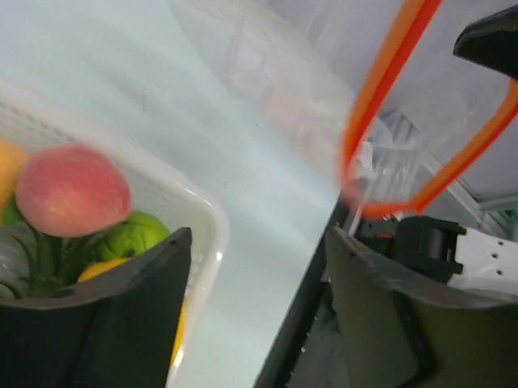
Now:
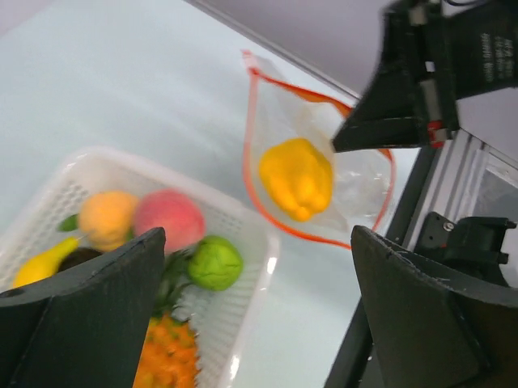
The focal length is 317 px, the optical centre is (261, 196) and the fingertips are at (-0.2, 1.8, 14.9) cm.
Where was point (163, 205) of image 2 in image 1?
[69, 169]
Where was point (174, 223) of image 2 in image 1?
[85, 197]
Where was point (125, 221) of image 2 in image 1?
[4, 187]
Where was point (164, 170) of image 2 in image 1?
[71, 116]
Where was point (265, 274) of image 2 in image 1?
[208, 269]
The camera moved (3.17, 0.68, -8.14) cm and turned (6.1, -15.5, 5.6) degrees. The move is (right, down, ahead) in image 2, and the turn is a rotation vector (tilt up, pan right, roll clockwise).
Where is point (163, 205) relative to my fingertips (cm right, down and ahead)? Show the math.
Same point in image 1: (69, 169)
Lens distortion: small
Without the rotation = (69, 169) rotated by (-6.1, 15.5, -5.6) degrees = (172, 217)
Shift in y = 217 - 205 = 12 px
Pixels from centre = 217 - 196 = 21 px
Depth = (focal length · move down - pixels from centre · move ahead) / shift = (317 · 0.68 - 21 · (-8.14)) / 12 = (215.56 - (-170.94)) / 12 = 386.5 / 12 = 32.2 cm
Right of the camera = (x - centre x) · depth / focal length = (163 - 261) · 32.2 / 317 = -10.0 cm
Down from the camera = (y - centre y) · depth / focal length = (205 - 196) · 32.2 / 317 = 0.9 cm
From the fingertips = (right, down, depth) - fingertips = (-10.0, 0.9, 32.2) - (-0.2, 1.8, 14.9) = (-9.8, -0.9, 17.3) cm
If I closed now, would that point be between the fingertips? no
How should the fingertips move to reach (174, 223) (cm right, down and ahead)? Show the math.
Same point in image 1: (85, 197)
Lens distortion: small
Without the rotation = (85, 197) rotated by (-6.1, 15.5, -5.6) degrees = (186, 241)
Shift in y = 241 - 223 = 18 px
Pixels from centre = 241 - 196 = 45 px
Depth = (focal length · move down - pixels from centre · move ahead) / shift = (317 · 0.68 - 45 · (-8.14)) / 18 = (215.56 - (-366.3)) / 18 = 581.86 / 18 = 32.3 cm
Right of the camera = (x - centre x) · depth / focal length = (174 - 261) · 32.3 / 317 = -8.9 cm
Down from the camera = (y - centre y) · depth / focal length = (223 - 196) · 32.3 / 317 = 2.8 cm
From the fingertips = (right, down, depth) - fingertips = (-8.9, 2.8, 32.3) - (-0.2, 1.8, 14.9) = (-8.7, 1.0, 17.4) cm
If I closed now, would that point be between the fingertips? no
